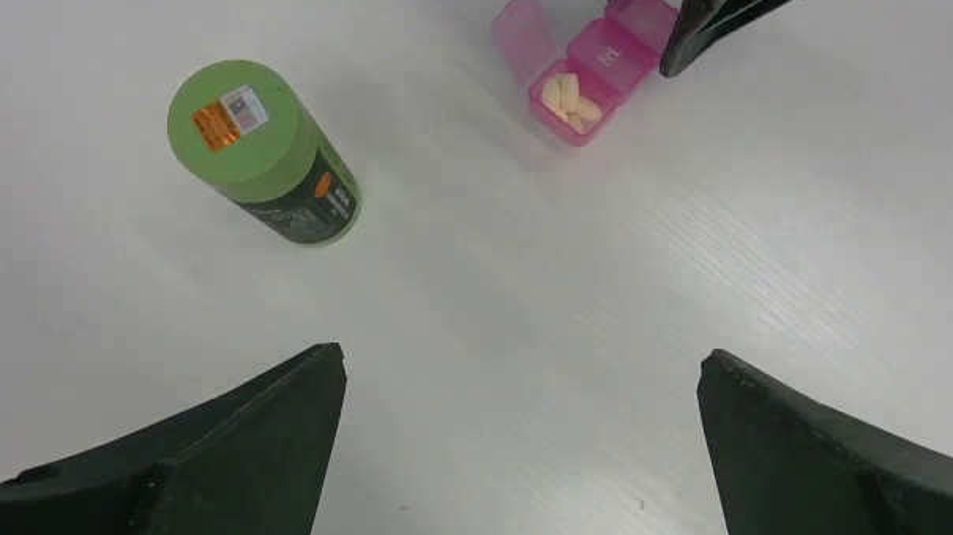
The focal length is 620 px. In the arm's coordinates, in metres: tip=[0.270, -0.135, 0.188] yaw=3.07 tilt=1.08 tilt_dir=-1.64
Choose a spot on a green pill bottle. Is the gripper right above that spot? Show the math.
Green pill bottle: pixel (243, 134)
Where the gripper would land: (523, 393)
Offset right in the picture: about -0.102 m
Offset up in the picture: about 0.090 m
Picture right, in the arm's axes = (cos(yaw), sin(yaw)) = (cos(3.07), sin(3.07)) = (-0.997, 0.072)
Picture up, in the arm's axes = (-sin(yaw), cos(yaw)) = (-0.072, -0.997)
Move = offset right * picture right + offset up * picture up = -0.102 * (-0.997, 0.072) + 0.090 * (-0.072, -0.997) = (0.095, -0.097) m
Goal = tip + move = (0.270, -0.135) + (0.095, -0.097) = (0.365, -0.232) m
Length of the move = sqrt(0.095^2 + (-0.097)^2) = 0.136 m
Lined up (within 0.02 m)? 0.136 >= 0.02, so no
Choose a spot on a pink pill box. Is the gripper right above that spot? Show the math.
Pink pill box: pixel (616, 52)
Where the gripper would land: (523, 393)
Offset right in the picture: about 0.047 m
Offset up in the picture: about 0.164 m
Picture right, in the arm's axes = (cos(yaw), sin(yaw)) = (cos(3.07), sin(3.07)) = (-0.997, 0.072)
Picture up, in the arm's axes = (-sin(yaw), cos(yaw)) = (-0.072, -0.997)
Move = offset right * picture right + offset up * picture up = 0.047 * (-0.997, 0.072) + 0.164 * (-0.072, -0.997) = (-0.059, -0.160) m
Goal = tip + move = (0.270, -0.135) + (-0.059, -0.160) = (0.211, -0.295) m
Length of the move = sqrt((-0.059)^2 + (-0.160)^2) = 0.171 m
Lined up (within 0.02 m)? 0.171 >= 0.02, so no
